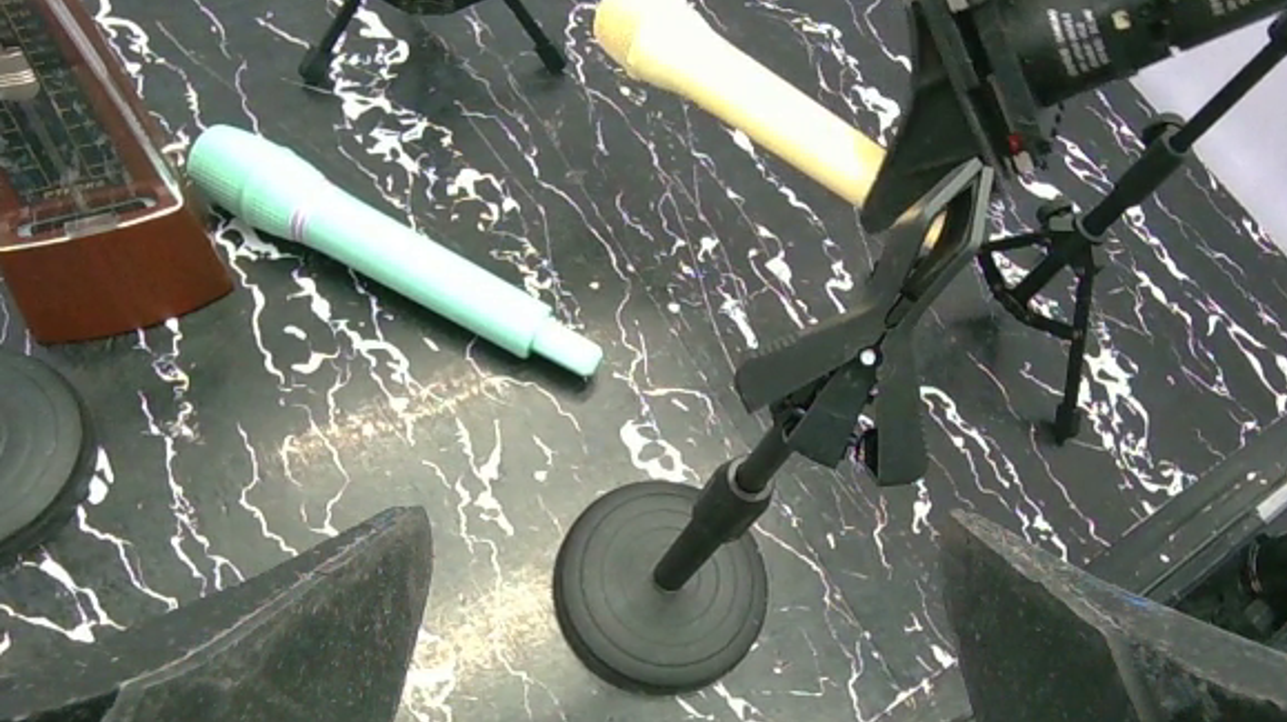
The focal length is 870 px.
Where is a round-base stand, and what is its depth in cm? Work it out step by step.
Pixel: (654, 640)
Endpoints: (576, 522), (739, 659)
Size in pixels = sqrt((739 - 576)^2 + (659 - 522)^2) = 213 px
Physical size ≈ 10.6 cm
Depth = focal length * physical size / size in pixels = 870 * 10.6 / 213 = 43.3 cm
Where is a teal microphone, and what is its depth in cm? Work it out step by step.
Pixel: (254, 176)
Endpoints: (194, 142), (589, 374)
Size in pixels = sqrt((589 - 194)^2 + (374 - 142)^2) = 458 px
Physical size ≈ 23.5 cm
Depth = focal length * physical size / size in pixels = 870 * 23.5 / 458 = 44.6 cm
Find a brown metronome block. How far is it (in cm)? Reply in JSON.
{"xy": [105, 243], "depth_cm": 39.1}
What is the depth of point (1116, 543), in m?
0.538
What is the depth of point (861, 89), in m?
0.653
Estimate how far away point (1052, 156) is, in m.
0.678
